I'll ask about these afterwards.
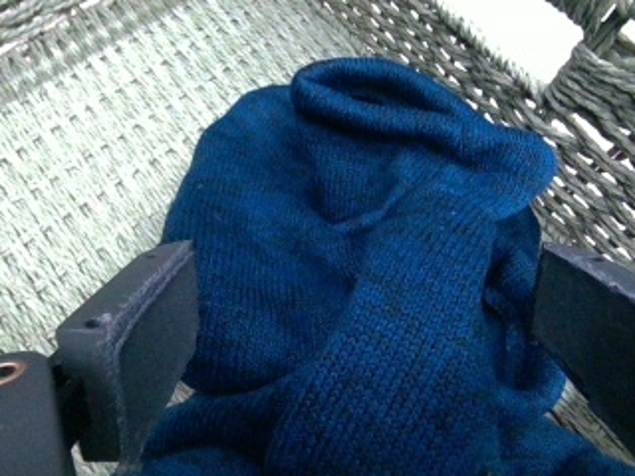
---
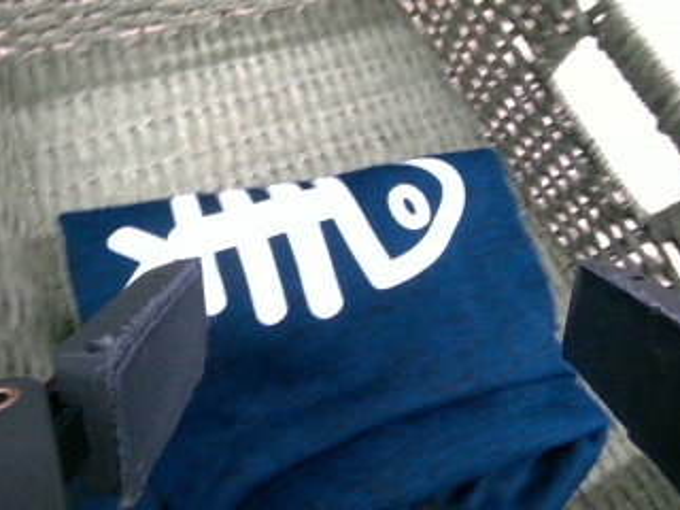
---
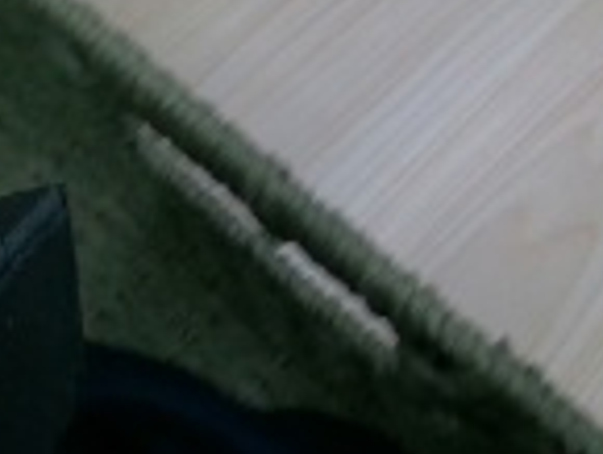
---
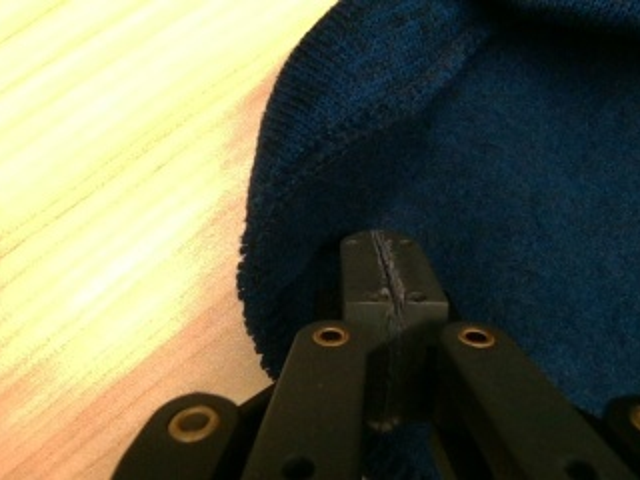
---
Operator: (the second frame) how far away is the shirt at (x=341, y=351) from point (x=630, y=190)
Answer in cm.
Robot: 15.1 cm
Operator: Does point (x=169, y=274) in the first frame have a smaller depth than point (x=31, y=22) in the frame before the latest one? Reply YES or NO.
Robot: YES
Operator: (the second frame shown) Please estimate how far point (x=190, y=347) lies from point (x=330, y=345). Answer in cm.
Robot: 11.0 cm
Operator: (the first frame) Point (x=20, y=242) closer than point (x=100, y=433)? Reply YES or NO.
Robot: NO
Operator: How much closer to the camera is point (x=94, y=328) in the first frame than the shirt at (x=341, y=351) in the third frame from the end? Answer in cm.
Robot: 13.0 cm
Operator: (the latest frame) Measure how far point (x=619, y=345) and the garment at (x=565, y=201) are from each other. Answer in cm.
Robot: 3.6 cm
